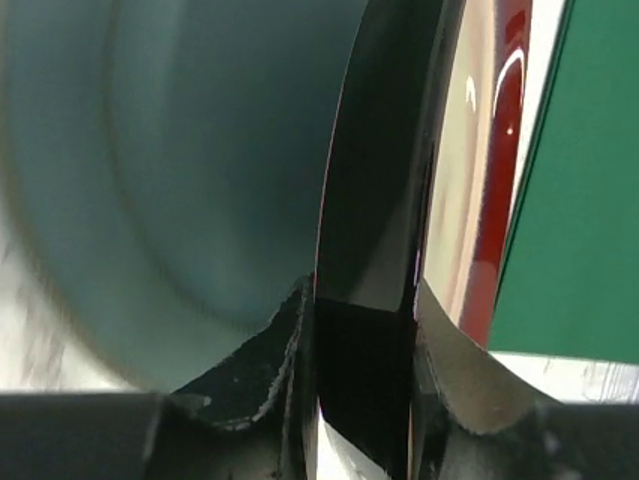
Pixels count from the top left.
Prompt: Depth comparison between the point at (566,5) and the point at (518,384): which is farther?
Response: the point at (566,5)

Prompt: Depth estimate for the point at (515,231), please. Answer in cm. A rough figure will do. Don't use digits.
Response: thirty-six centimetres

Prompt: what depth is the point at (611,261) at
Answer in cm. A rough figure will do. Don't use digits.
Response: forty-four centimetres

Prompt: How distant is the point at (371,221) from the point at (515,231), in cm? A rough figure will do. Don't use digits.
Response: twenty-nine centimetres

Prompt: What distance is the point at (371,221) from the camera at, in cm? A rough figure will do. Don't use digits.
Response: ten centimetres

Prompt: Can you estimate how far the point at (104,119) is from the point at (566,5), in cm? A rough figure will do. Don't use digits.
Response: thirty-two centimetres

